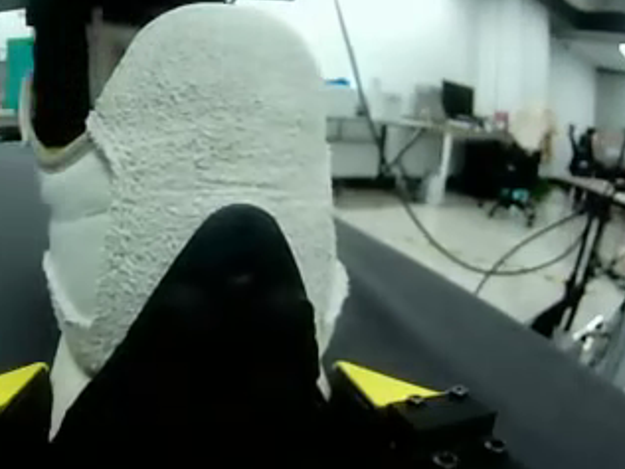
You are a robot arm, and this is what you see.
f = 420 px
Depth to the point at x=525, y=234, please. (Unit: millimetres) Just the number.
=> 3278
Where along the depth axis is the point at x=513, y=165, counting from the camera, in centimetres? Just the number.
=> 373.1
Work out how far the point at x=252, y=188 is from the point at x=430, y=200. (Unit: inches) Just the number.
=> 152.9
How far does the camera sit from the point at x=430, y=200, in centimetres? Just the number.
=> 379.5
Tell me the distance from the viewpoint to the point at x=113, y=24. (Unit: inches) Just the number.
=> 5.0
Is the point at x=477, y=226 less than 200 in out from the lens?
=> Yes.
